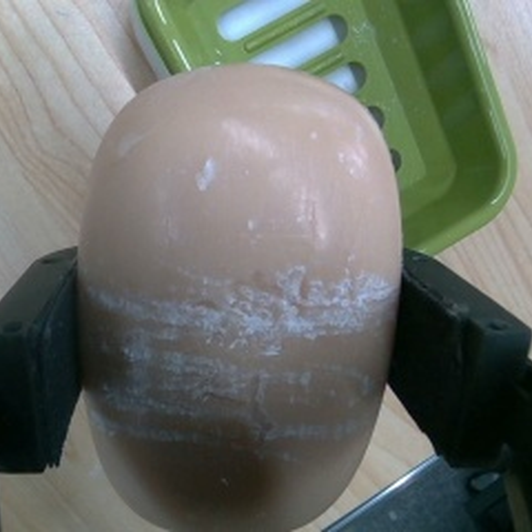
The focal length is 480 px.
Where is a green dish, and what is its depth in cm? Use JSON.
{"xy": [408, 49], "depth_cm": 17.4}
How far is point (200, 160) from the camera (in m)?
0.072
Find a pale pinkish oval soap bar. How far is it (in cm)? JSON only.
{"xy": [240, 251], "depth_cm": 7.3}
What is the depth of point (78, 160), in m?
0.172
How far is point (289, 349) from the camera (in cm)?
7.6
